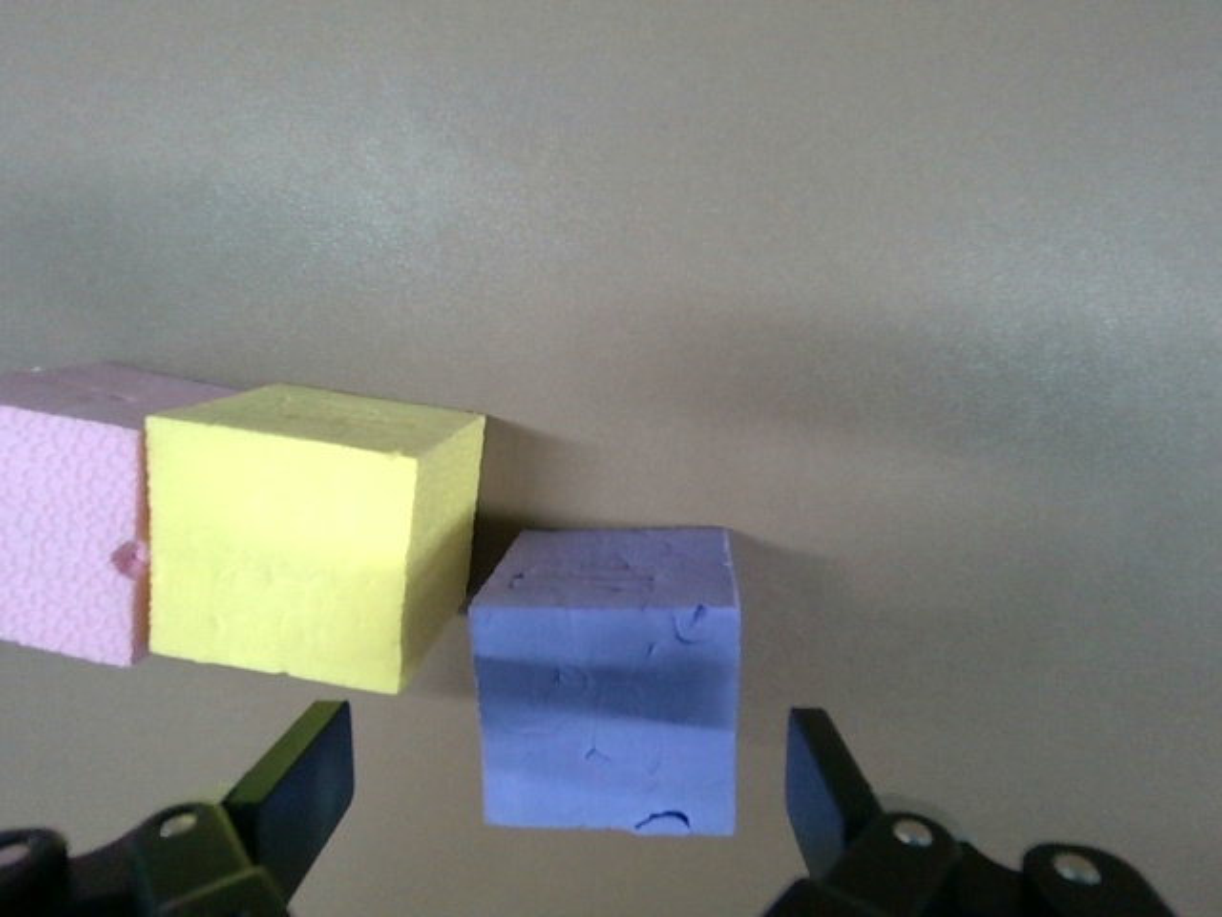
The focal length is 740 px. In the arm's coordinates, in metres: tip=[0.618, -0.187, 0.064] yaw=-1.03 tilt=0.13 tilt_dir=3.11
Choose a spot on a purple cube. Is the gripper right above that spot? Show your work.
Purple cube: pixel (608, 677)
Going straight down, the gripper lands at: (576, 720)
Error right in the picture ≈ 0.008 m
Error up in the picture ≈ 0.011 m
Picture right, in the arm's axes = (cos(yaw), sin(yaw)) = (cos(-1.03), sin(-1.03)) = (0.515, -0.857)
Picture up, in the arm's axes = (-sin(yaw), cos(yaw)) = (0.857, 0.515)
Move = error right × picture right + error up × picture up = 0.008 × (0.515, -0.857) + 0.011 × (0.857, 0.515) = (0.014, -0.001) m
Target = tip + move = (0.618, -0.187) + (0.014, -0.001) = (0.632, -0.188) m
Length of the move = √(0.014² + (-0.001)²) = 0.014 m
Lined up (within 0.02 m)? 0.014 < 0.02, so yes
